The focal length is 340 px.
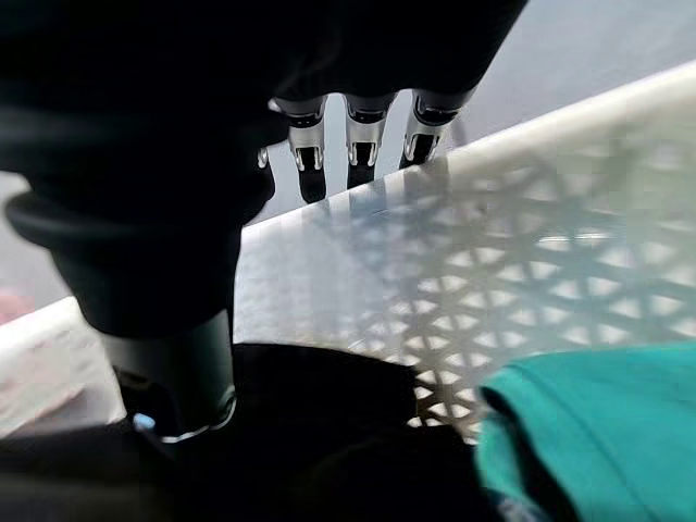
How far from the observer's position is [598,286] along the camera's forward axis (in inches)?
5.56

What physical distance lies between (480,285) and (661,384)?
0.228ft

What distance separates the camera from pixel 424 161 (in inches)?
6.28

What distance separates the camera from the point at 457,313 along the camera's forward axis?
15.8cm

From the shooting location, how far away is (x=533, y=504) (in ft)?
0.251

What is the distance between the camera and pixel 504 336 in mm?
151

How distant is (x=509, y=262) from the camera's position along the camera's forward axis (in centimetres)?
15.2

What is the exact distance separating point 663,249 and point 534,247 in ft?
0.149

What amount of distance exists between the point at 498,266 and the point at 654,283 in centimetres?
5.7

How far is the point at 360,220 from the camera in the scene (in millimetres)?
168

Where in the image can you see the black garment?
(327,436)

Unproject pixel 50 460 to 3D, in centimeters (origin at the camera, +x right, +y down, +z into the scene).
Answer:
(-6.7, 4.4, 8.1)

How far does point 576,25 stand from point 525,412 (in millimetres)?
413

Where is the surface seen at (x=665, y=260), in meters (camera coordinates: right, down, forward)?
(0.131, -0.006, 0.134)

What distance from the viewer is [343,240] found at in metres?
0.171

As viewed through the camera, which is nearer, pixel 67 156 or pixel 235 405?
pixel 67 156

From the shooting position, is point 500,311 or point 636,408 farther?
point 500,311

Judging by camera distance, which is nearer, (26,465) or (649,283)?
(26,465)
